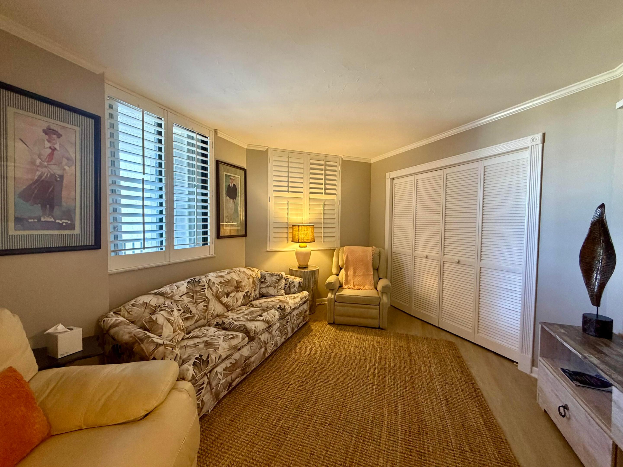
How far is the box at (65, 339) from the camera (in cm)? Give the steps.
Opposite edges: (46, 341), (82, 341)
Physical size ≈ 21.8 cm
Size in pixels = 82 − 46 = 36 px
Focal length ≈ 250 px
Distance from the camera = focal length × physical size / size in pixels = 250 × 21.8 / 36 = 151.4 cm
